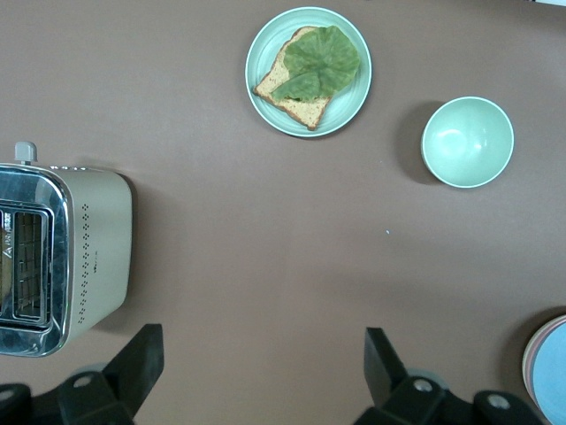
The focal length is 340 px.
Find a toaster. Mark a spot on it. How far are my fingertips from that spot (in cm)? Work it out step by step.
Where the fingertips would meet: pixel (264, 346), depth ≈ 16.4 cm
Toaster: pixel (65, 216), depth ≈ 42.6 cm
Ahead = object depth − fingertip depth = 42.6 − 16.4 = 26.2 cm
Right of the fingertips ≈ -26.5 cm
Down from the fingertips ≈ -6.2 cm
Straight-line distance = √(ahead² + right² + down²) = √(26.2² + (-26.5)² + (-6.2)²) = 37.8 cm
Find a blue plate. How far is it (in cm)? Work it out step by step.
Position in the image: (279, 28)
Opposite edges: (245, 72), (370, 72)
Span in pixels = 370 − 245 = 125 px
True span ≈ 20.0 cm
Depth = focal length × true span / span in pixels = 340 × 20.0 / 125 = 54.4 cm
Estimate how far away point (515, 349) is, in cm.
59.1
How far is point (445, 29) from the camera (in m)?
0.545
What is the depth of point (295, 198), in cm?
58.4
